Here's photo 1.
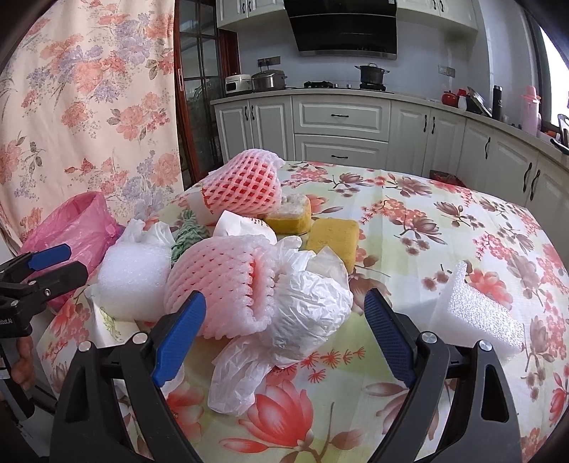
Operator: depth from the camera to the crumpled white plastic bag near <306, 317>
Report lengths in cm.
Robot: 12.3 cm.
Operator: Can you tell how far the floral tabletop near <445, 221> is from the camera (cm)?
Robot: 26.9 cm.
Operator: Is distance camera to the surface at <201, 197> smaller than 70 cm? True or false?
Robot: True.
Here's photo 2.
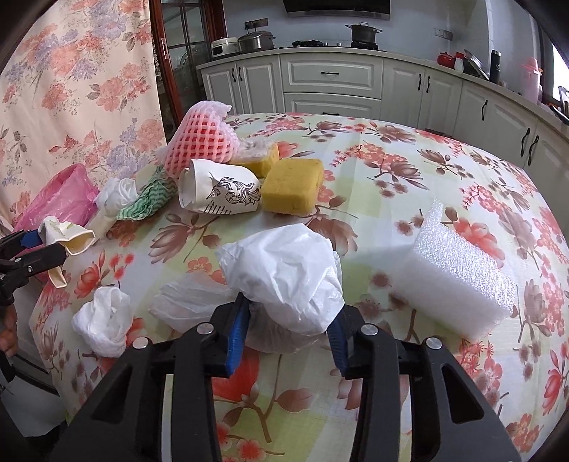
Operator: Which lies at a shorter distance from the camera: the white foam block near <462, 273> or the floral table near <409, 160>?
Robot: The white foam block.
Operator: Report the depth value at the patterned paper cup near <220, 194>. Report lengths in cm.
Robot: 19.0 cm.
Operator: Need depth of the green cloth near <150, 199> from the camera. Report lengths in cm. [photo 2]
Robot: 21.7 cm.
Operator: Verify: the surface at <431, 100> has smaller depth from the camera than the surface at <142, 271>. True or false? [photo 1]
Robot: False.
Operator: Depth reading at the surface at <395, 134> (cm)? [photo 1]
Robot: 130.6 cm.
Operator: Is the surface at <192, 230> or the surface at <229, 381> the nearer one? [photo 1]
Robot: The surface at <229, 381>.
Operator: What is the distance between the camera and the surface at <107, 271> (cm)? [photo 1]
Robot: 14.0 cm.
